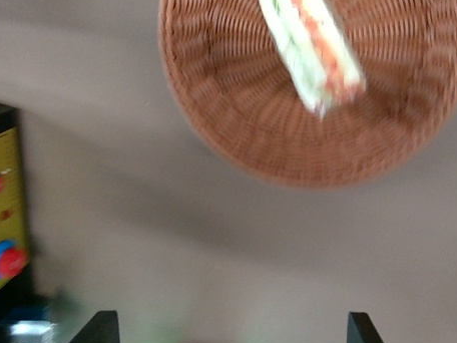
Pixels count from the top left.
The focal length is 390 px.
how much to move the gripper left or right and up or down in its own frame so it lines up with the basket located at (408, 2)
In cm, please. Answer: Right 14.9 cm, up 19.6 cm
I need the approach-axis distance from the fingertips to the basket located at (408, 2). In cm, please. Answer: ~23.7 cm
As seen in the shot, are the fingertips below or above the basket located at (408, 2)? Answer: Below
